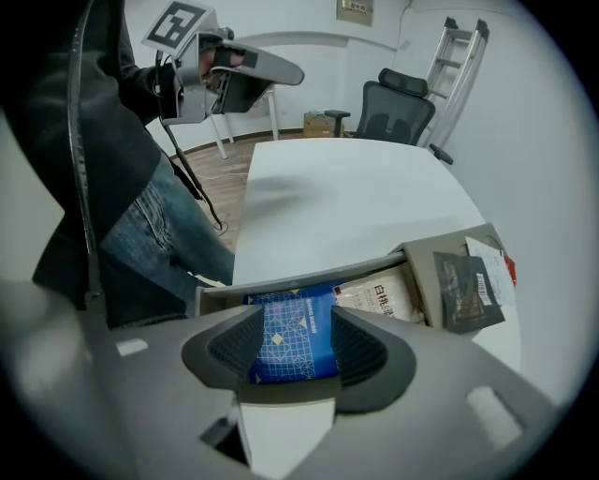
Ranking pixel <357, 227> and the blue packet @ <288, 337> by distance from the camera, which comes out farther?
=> Pixel <357, 227>.
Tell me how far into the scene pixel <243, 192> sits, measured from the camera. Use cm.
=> 135.5 cm from the camera.
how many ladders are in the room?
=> There is one ladder, leaning against the wall.
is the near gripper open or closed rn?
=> It's open, with a wide gap between its two fingers.
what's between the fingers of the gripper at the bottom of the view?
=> A blue packet with a pale grid pattern is between the fingers.
